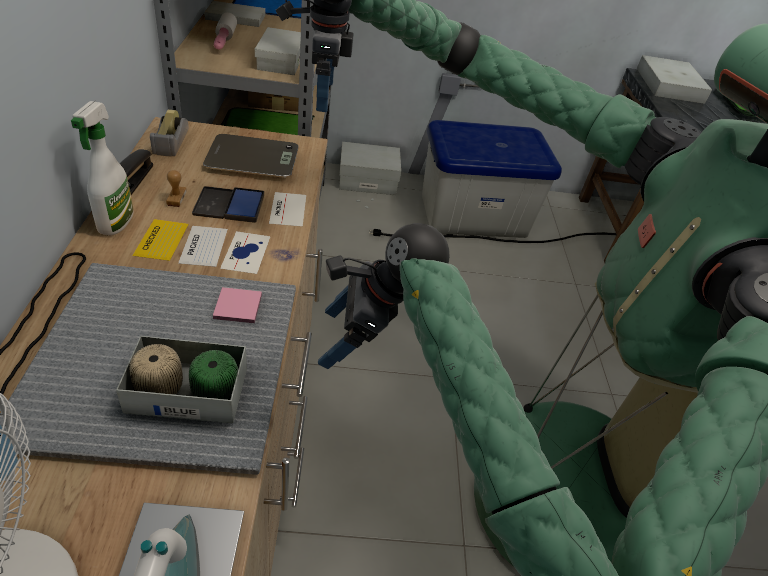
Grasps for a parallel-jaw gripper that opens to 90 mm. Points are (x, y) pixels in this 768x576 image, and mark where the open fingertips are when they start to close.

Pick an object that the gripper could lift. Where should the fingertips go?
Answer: [[214, 303], [262, 309]]

